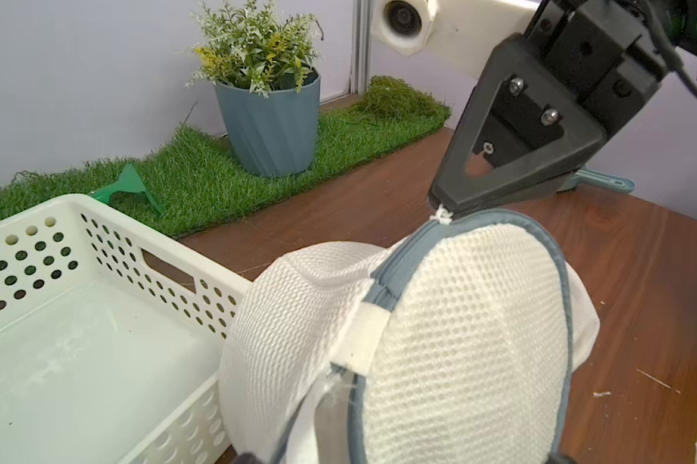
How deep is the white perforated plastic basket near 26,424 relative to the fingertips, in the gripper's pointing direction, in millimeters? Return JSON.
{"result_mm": 134}

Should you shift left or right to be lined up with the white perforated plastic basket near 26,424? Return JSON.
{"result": "left"}

